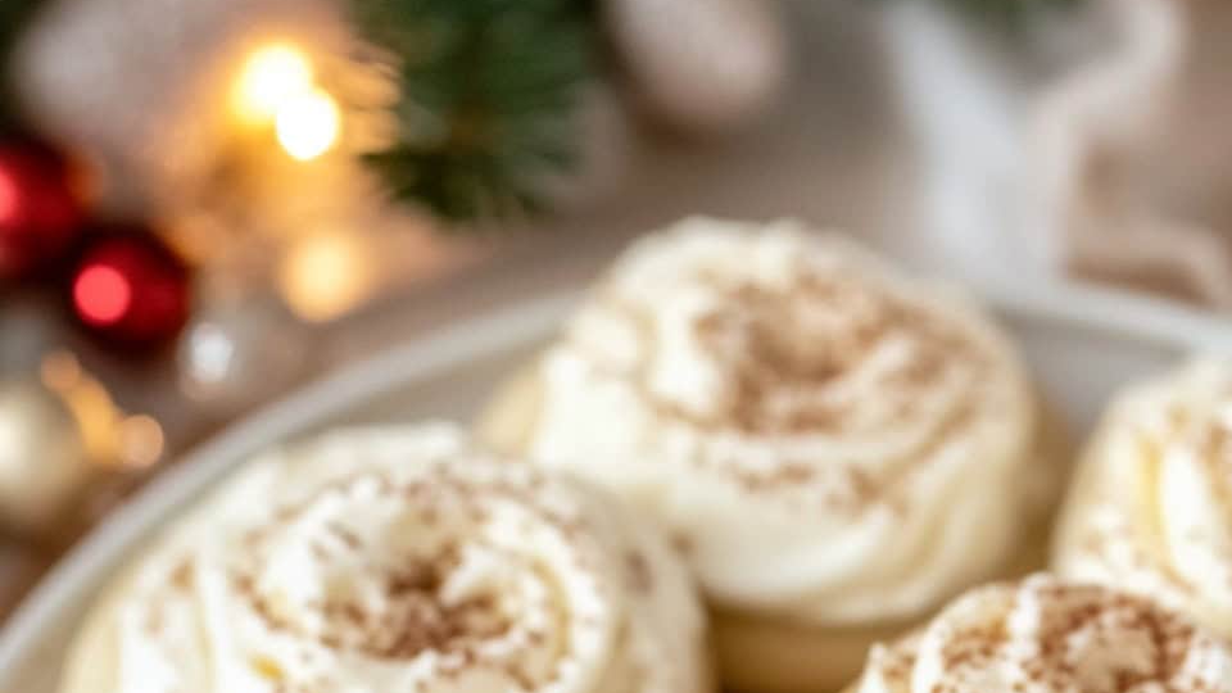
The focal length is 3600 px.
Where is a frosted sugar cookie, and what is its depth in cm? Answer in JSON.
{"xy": [381, 642], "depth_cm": 41.4}
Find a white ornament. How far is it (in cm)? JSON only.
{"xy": [689, 13], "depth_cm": 51.6}
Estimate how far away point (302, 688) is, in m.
0.408
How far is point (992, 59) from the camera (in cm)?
54.6
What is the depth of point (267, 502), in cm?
43.2
